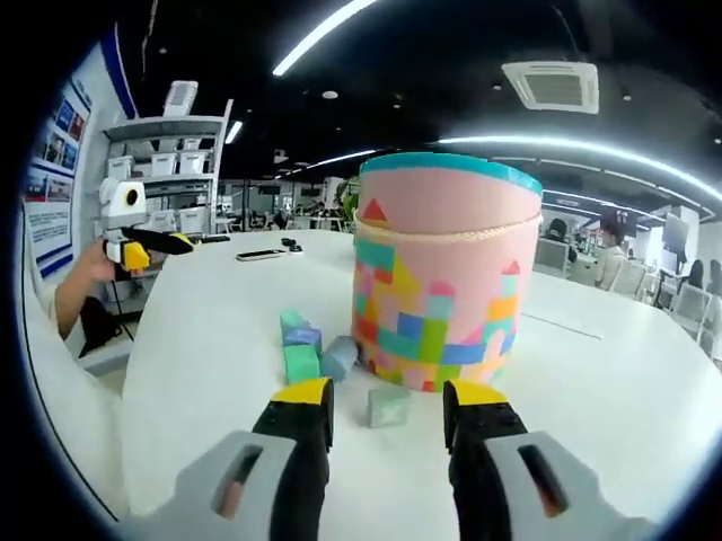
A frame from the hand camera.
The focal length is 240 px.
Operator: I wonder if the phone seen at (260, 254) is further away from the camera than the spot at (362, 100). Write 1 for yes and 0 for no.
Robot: 0
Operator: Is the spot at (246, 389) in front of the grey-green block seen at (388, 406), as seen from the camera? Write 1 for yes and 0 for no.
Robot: 0
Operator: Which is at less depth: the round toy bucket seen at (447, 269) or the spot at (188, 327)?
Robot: Between the round toy bucket seen at (447, 269) and the spot at (188, 327), the one closer to the camera is the round toy bucket seen at (447, 269).
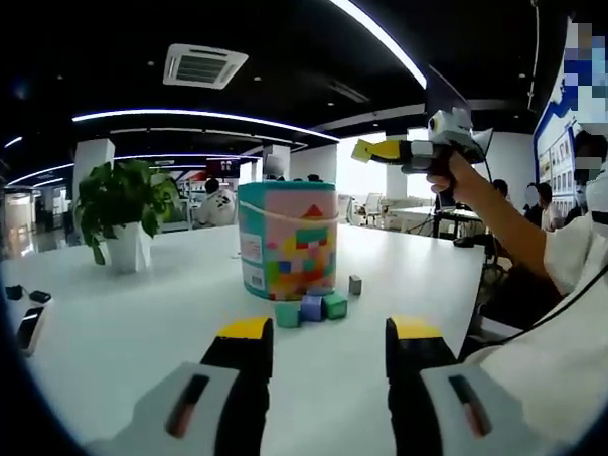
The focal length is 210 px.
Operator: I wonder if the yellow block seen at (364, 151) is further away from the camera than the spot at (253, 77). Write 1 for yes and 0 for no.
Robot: 0
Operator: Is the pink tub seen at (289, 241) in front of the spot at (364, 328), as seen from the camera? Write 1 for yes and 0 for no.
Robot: 0
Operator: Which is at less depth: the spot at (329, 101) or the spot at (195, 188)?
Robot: Between the spot at (329, 101) and the spot at (195, 188), the one closer to the camera is the spot at (329, 101).
